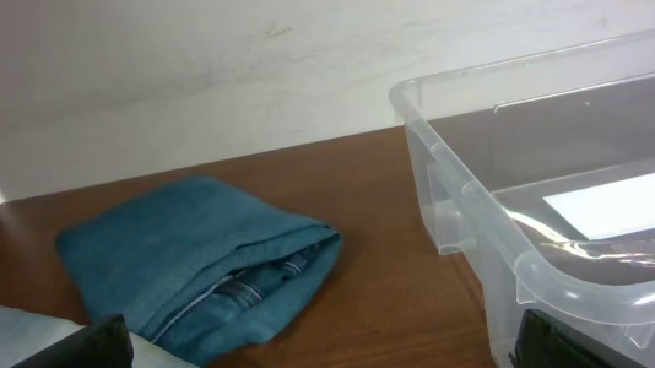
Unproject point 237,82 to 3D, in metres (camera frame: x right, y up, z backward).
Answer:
(-0.134, 0.150, -0.596)

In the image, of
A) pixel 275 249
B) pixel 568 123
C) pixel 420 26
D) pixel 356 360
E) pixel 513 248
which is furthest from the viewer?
pixel 420 26

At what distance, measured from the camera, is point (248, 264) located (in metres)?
0.316

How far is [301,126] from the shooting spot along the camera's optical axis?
2.066 feet

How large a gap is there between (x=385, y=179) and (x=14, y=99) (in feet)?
1.846

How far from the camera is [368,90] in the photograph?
60.6cm

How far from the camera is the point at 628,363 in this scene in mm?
66

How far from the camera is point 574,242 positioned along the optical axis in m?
0.334

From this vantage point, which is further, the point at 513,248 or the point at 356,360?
the point at 356,360

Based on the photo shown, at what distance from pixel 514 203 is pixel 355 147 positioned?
0.253 m

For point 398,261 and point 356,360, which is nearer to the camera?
point 356,360

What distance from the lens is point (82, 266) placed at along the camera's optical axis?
0.351m

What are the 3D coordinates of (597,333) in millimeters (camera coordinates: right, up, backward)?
(100, -55, -145)

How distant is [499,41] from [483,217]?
0.489m

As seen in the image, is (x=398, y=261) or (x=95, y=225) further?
(x=95, y=225)

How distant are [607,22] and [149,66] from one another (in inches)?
26.18

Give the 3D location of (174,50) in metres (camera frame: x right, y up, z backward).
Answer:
(-0.219, 0.190, -0.572)

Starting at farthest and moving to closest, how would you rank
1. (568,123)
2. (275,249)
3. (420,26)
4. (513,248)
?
(420,26), (568,123), (275,249), (513,248)

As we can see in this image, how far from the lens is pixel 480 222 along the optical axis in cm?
18.2

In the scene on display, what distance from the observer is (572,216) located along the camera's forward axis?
0.363m

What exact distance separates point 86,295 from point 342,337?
8.41 inches

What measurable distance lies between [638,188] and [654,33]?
0.140 m

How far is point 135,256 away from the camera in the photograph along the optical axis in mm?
340
